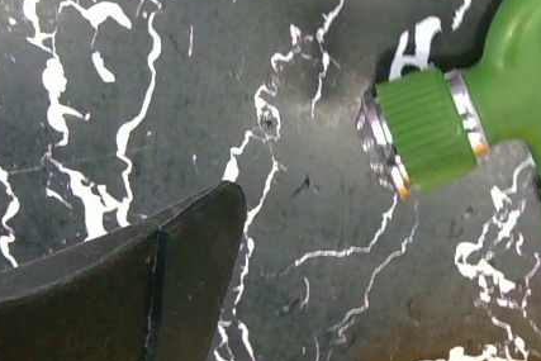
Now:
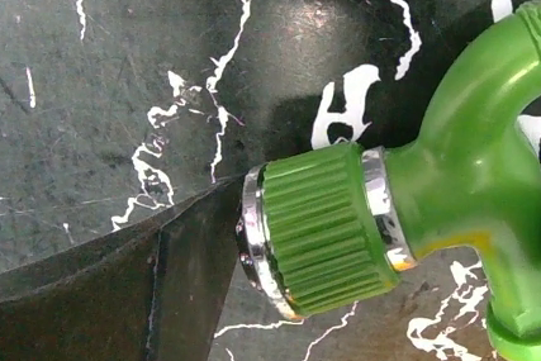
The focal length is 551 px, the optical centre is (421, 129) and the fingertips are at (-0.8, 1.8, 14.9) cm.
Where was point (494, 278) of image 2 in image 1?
out of view
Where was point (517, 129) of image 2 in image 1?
out of view
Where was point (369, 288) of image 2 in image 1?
[459, 165]
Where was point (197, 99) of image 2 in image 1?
[308, 47]
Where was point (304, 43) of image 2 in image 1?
[389, 2]
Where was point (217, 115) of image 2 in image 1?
[321, 60]
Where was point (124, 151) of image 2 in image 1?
[250, 90]
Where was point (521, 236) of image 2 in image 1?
out of view
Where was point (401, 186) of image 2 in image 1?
[476, 89]
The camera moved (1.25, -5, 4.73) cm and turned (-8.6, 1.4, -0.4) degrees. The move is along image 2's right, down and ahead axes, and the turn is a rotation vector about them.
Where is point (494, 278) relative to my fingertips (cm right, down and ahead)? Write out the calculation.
Match in image 1: out of view, so can't triangulate
Estimated depth ≈ 14.4 cm
Right of the camera = (x - centre x) × depth / focal length = (494 - 421) × 14.4 / 551 = 1.9 cm
Down from the camera = (y - centre y) × depth / focal length = (278 - 129) × 14.4 / 551 = 3.9 cm
From the fingertips = (right, down, depth) - fingertips = (1.9, 3.9, 14.4) - (-0.8, 1.8, 14.9) = (2.7, 2.1, -0.5) cm
If I closed now, would that point be between the fingertips? maybe
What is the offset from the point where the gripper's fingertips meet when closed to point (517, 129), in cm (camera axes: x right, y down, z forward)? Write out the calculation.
Match in image 1: out of view, so can't triangulate
Estimated depth ≈ 13.1 cm
Right of the camera = (x - centre x) × depth / focal length = (517 - 421) × 13.1 / 551 = 2.3 cm
Down from the camera = (y - centre y) × depth / focal length = (129 - 129) × 13.1 / 551 = 0.0 cm
From the fingertips = (right, down, depth) - fingertips = (2.3, 0.0, 13.1) - (-0.8, 1.8, 14.9) = (3.1, -1.8, -1.8) cm
If I closed now, would that point be between the fingertips? no
